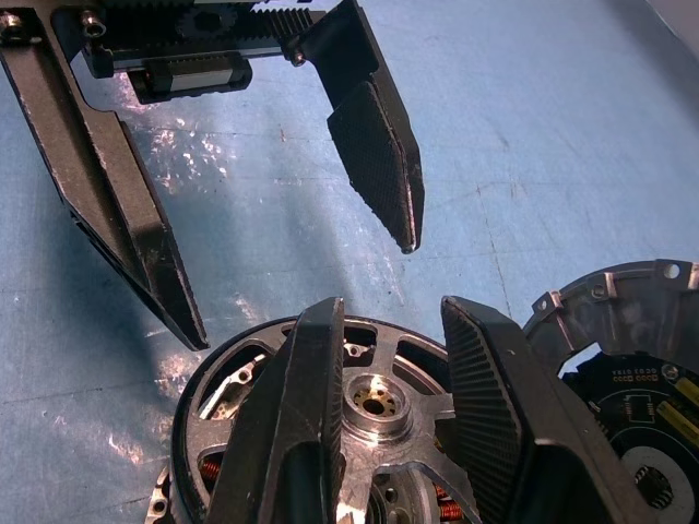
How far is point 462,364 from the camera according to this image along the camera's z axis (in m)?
0.087

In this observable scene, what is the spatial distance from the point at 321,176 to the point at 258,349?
0.365 feet

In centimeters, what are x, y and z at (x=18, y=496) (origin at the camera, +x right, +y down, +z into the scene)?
(-8.4, 6.0, 11.0)

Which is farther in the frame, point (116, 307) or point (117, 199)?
point (116, 307)

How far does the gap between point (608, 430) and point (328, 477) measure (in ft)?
0.238

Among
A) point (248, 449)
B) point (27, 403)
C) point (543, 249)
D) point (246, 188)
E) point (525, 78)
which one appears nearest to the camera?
point (248, 449)

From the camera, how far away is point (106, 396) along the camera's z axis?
5.04 inches

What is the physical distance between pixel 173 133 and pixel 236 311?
85mm

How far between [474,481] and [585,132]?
334 millimetres

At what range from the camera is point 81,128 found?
3.51 inches

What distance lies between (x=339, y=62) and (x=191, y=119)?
85 millimetres

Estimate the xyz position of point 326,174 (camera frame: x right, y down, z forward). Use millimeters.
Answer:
(-9, -43, 206)

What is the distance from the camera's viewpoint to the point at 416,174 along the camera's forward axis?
0.430ft

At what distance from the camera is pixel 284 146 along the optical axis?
20.4cm

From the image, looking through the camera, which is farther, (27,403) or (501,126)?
(501,126)

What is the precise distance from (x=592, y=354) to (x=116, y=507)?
131mm

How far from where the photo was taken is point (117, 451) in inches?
4.83

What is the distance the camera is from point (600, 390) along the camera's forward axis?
100mm

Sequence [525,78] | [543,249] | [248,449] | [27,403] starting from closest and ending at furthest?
[248,449]
[27,403]
[543,249]
[525,78]

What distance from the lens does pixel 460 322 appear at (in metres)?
0.088

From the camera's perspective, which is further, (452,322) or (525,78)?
(525,78)

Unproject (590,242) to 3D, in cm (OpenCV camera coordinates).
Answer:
(15.4, -1.3, 26.8)

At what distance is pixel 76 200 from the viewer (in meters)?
0.086
